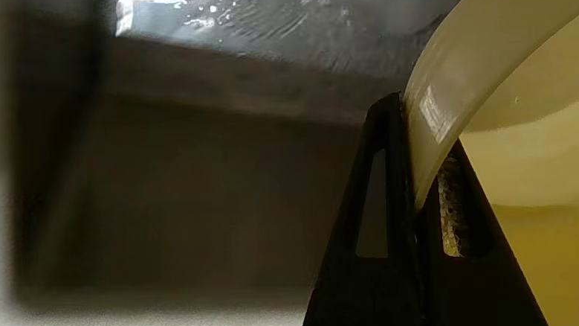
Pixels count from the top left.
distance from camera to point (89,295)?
282 mm.
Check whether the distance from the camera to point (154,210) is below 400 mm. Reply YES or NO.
YES.
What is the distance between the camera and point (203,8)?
391 mm.
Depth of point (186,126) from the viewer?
405 mm.
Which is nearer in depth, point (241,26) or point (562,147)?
Point (562,147).
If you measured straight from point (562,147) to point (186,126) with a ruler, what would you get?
307 mm.
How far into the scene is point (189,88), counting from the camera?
421 mm.
